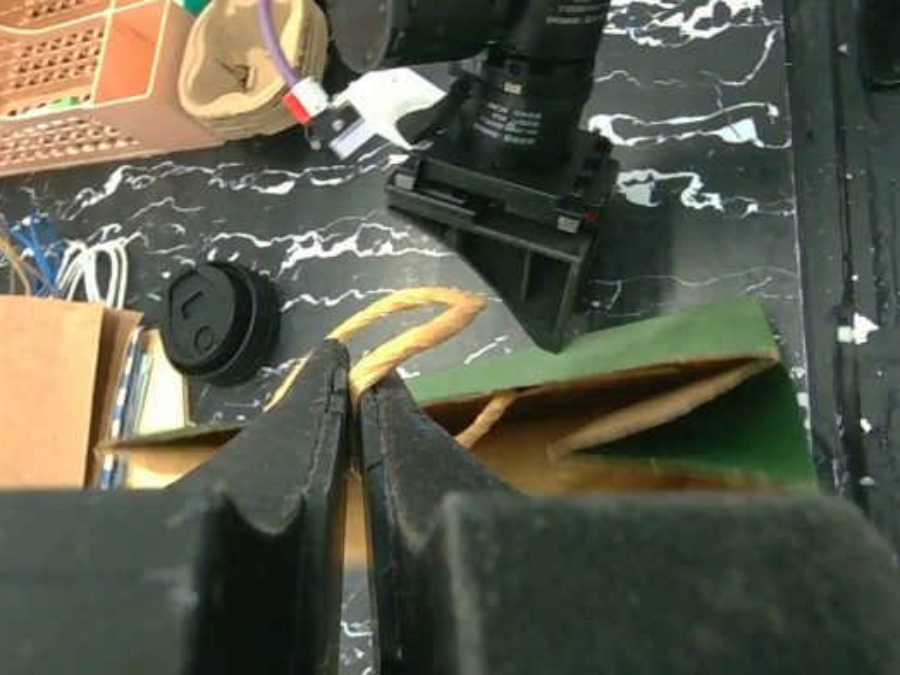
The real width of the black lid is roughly 8.5 centimetres.
